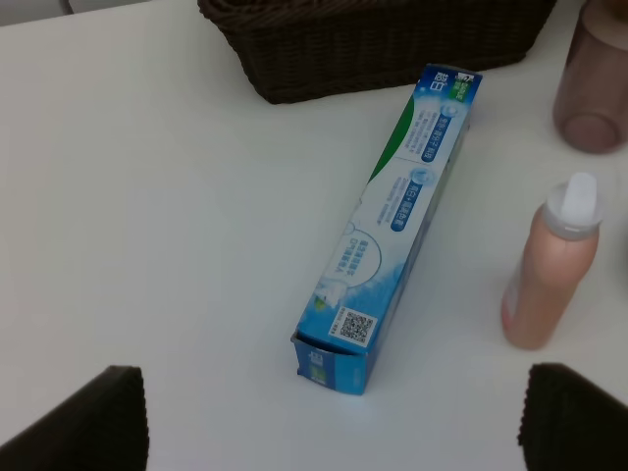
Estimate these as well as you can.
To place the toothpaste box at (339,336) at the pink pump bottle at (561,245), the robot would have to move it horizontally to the right in the image.
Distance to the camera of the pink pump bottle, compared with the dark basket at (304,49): closer.
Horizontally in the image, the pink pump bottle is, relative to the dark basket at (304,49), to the right.
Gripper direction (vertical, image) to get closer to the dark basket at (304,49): up.
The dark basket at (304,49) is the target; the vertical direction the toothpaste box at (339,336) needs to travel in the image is up.
